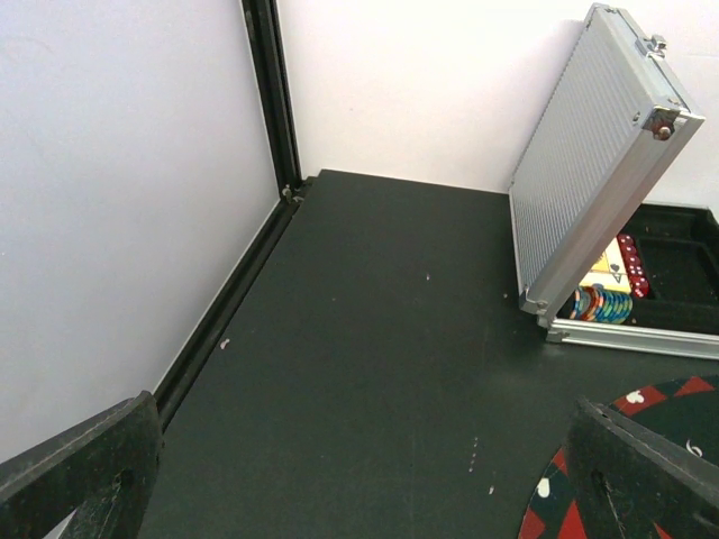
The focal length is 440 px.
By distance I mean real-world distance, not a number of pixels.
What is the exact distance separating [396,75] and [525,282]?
0.29m

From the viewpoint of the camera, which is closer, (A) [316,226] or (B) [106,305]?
(B) [106,305]

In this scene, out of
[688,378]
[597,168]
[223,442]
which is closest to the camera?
[597,168]

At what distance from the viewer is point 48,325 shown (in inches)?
12.73

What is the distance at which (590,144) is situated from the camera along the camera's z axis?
13.38 inches

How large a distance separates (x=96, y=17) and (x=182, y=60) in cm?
10.1

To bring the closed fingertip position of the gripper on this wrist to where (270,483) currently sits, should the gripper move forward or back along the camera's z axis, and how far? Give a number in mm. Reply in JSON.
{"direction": "forward", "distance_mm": 248}

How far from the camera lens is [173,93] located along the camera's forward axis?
0.41m

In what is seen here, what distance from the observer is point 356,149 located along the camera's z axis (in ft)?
2.02

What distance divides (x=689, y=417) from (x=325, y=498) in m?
0.31

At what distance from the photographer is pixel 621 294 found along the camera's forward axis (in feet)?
1.38

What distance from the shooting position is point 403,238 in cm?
54.3

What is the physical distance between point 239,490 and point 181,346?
0.662 ft

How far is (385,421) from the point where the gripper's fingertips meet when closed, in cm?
29.8

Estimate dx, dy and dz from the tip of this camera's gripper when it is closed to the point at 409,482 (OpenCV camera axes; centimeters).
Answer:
(3.7, 13.0, 24.6)

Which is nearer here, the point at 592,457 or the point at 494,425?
the point at 592,457

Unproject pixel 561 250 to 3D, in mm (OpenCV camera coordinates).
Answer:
(161, -17, 354)

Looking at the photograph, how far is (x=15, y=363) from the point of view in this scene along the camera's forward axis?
30.2 centimetres

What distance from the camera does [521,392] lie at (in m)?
0.39

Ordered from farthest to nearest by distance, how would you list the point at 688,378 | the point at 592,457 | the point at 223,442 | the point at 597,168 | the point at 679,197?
the point at 679,197
the point at 688,378
the point at 223,442
the point at 597,168
the point at 592,457

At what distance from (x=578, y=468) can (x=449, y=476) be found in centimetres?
28.3

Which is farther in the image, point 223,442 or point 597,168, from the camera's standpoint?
point 223,442

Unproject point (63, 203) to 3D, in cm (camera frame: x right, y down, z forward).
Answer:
(-21.7, -5.0, 31.8)

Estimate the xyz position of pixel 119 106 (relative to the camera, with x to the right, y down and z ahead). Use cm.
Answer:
(-19.5, -13.4, 35.2)

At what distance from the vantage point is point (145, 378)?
43.8 centimetres

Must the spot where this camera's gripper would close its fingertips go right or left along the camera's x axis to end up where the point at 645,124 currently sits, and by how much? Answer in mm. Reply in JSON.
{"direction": "right", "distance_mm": 175}

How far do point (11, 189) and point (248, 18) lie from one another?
33.7cm
